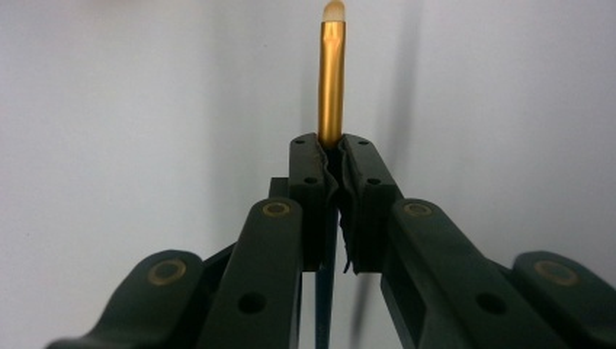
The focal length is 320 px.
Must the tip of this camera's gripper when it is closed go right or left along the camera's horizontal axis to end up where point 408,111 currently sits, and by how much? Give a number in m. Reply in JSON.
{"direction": "right", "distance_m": 0.034}

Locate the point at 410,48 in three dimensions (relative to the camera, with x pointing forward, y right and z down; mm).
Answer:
(132, 43, -53)

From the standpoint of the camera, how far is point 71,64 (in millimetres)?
171

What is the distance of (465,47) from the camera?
0.127 meters

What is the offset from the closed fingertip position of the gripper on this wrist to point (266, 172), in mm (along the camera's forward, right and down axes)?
(44, -30, -3)

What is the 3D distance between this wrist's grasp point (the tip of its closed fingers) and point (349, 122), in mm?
41

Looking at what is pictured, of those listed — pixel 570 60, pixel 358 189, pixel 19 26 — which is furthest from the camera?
pixel 19 26

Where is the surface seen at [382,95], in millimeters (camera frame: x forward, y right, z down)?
(138, 33, -35)

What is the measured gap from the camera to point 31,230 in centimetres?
20.0

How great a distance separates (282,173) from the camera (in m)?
0.154

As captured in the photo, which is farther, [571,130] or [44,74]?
[44,74]

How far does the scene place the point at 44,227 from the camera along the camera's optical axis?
19.7 centimetres

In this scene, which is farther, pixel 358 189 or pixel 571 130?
pixel 571 130

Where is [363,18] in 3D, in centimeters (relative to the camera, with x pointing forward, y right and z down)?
(13.4, 2.4, -6.7)

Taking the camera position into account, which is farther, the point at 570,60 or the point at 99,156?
the point at 99,156

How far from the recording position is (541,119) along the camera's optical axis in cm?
12.6

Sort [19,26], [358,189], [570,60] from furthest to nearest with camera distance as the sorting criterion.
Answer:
[19,26] → [570,60] → [358,189]

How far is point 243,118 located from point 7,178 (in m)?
0.166

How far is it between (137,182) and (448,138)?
0.529 feet

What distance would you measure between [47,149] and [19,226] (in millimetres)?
60

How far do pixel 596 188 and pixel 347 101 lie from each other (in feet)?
0.350

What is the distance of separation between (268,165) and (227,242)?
0.049 m

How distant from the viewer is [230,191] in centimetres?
16.2

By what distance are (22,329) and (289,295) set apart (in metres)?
0.270

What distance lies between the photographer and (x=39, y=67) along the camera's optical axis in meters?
0.177

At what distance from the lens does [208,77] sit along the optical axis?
154 millimetres

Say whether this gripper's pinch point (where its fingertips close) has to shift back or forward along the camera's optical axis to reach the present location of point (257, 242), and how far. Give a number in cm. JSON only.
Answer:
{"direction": "back", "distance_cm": 4.6}
